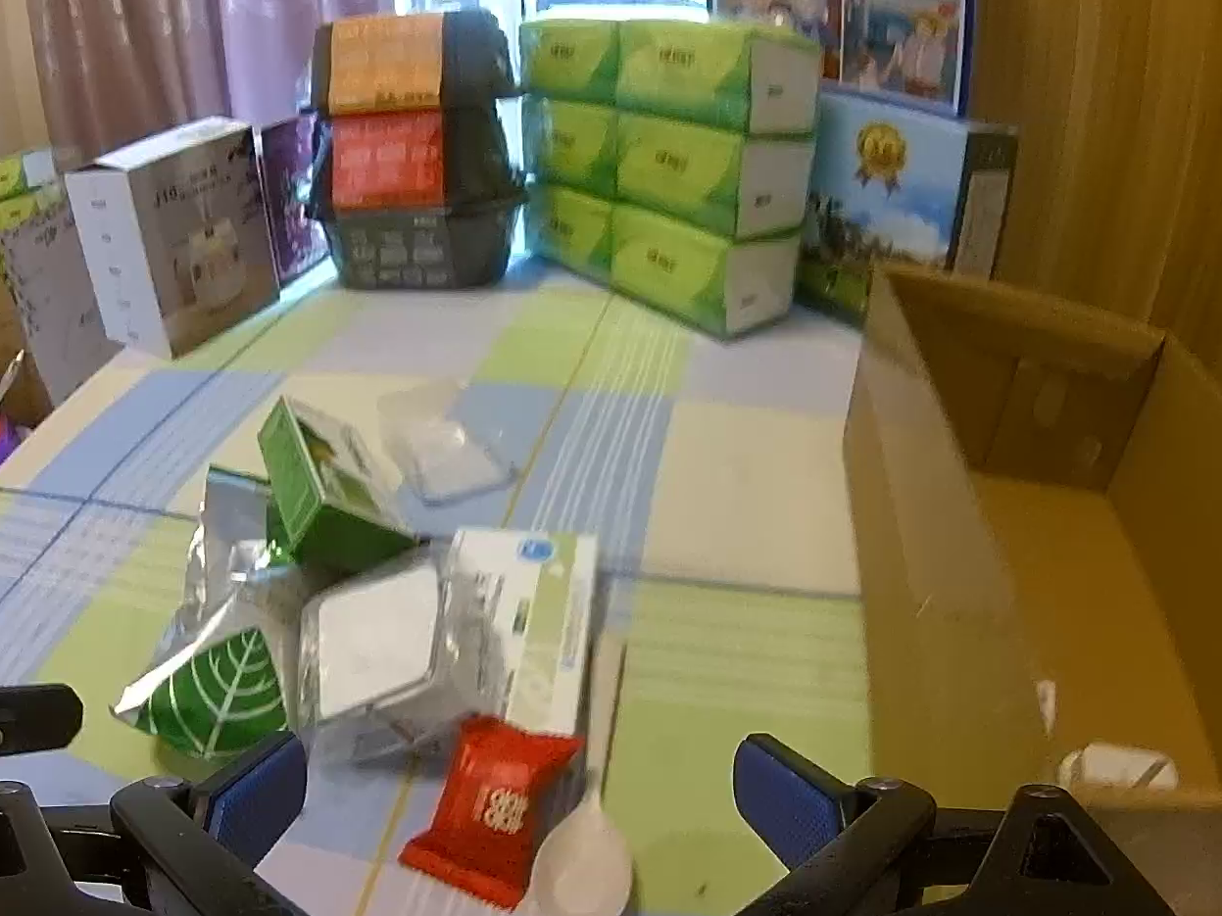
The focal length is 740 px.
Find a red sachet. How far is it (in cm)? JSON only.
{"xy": [494, 805], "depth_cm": 24.3}
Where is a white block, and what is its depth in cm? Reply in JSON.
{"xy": [376, 644], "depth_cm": 27.1}
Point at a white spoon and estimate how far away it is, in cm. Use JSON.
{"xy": [582, 869], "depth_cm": 24.6}
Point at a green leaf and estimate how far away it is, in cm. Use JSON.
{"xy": [210, 673], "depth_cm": 27.8}
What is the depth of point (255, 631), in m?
0.295
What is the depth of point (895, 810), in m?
0.082
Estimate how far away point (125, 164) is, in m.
0.461
